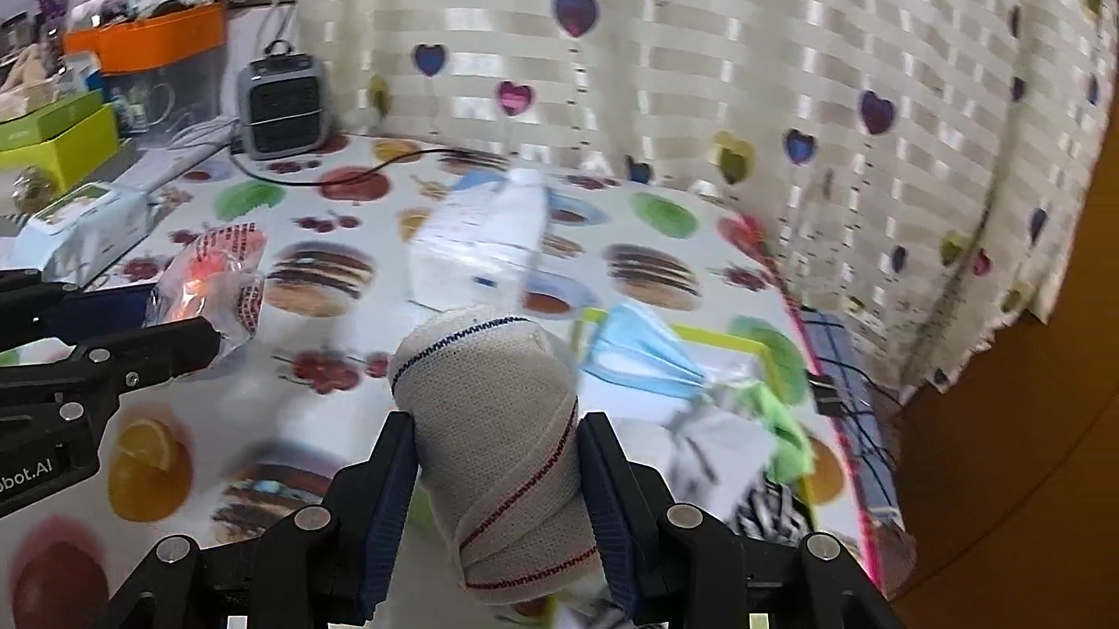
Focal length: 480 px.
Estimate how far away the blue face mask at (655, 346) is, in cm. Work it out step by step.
Physical size ≈ 4.8 cm
Edges: (639, 389), (664, 323)
Apparent size = sqrt((664 - 639)^2 + (389 - 323)^2) = 71 px
Depth = focal length * physical size / apparent size = 480 * 4.8 / 71 = 32.5 cm
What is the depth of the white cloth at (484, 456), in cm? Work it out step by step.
Physical size ≈ 3.9 cm
Edges: (422, 477), (574, 427)
Apparent size = sqrt((574 - 422)^2 + (477 - 427)^2) = 160 px
Depth = focal length * physical size / apparent size = 480 * 3.9 / 160 = 11.7 cm
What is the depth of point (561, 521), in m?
0.103
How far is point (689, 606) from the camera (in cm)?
5.5
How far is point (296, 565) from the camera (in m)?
0.063
